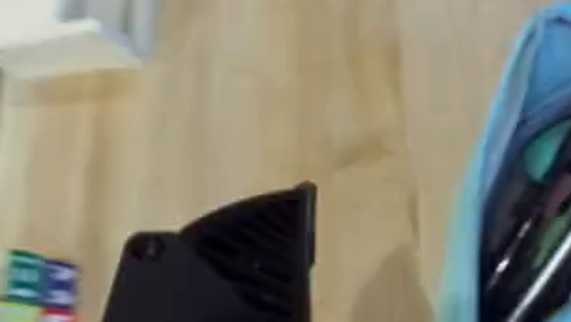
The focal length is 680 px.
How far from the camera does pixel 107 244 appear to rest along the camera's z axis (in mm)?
451

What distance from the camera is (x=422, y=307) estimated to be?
0.35 m

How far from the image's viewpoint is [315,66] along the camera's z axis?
1.393 ft

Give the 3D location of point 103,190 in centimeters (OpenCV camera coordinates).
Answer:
(-12.2, 1.9, 46.4)

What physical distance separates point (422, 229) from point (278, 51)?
152 mm

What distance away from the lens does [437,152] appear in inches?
14.79

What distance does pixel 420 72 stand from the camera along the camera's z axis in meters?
0.39

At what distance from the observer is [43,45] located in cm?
46.6

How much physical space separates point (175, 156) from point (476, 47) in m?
0.20

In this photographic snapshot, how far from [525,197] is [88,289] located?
27.9 centimetres

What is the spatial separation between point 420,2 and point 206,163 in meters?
0.17

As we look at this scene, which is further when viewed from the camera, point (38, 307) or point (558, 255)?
point (38, 307)

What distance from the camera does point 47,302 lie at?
1.406 ft

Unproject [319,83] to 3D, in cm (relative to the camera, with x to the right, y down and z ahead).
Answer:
(2.1, -4.8, 42.0)

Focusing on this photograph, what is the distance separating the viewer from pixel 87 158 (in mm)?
479

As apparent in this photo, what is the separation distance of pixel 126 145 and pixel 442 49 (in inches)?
8.65

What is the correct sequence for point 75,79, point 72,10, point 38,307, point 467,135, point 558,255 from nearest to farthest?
point 558,255, point 467,135, point 38,307, point 72,10, point 75,79

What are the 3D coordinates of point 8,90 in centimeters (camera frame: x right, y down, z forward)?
(-21.1, -5.4, 53.0)

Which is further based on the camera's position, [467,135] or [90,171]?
[90,171]

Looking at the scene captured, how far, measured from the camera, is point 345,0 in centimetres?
43.0

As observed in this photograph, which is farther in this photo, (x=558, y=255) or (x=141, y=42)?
(x=141, y=42)

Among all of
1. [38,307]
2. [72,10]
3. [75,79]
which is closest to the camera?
[38,307]

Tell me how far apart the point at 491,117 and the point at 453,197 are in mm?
103
